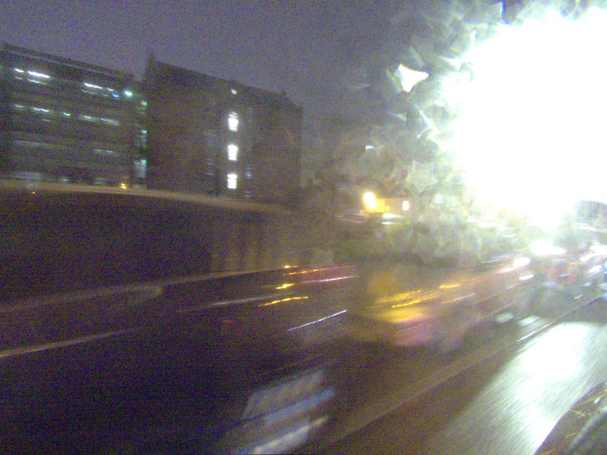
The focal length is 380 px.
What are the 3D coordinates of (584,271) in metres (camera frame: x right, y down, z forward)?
(5.95, 0.90, 8.40)

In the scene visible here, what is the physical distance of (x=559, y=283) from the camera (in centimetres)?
810

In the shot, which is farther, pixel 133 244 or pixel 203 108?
pixel 203 108

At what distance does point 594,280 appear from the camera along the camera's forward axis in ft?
33.6

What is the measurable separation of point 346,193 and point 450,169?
52389 millimetres

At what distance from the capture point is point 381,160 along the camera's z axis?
13.7m

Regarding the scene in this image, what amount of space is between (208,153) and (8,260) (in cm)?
4963

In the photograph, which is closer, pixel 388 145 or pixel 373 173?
pixel 373 173

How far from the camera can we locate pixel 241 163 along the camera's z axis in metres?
51.3

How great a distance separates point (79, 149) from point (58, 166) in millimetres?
2800

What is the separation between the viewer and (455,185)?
6177cm

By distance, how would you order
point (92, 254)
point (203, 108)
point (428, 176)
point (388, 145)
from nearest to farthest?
point (92, 254) < point (203, 108) < point (388, 145) < point (428, 176)

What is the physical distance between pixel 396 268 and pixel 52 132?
4335 cm

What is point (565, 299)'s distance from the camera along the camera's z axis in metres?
8.12

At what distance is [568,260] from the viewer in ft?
26.9

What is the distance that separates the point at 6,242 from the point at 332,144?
12595 mm

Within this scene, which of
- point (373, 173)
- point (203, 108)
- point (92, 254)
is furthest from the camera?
point (373, 173)

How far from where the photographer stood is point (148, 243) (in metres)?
1.87

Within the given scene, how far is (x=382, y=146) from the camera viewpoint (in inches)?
573

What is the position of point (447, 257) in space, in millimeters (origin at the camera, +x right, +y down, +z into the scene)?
(1877, 377, 5061)

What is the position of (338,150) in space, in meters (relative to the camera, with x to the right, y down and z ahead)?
(1.24, -2.61, 13.30)

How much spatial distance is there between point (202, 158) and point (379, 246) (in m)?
45.5

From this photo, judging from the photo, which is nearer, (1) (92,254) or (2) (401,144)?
(1) (92,254)
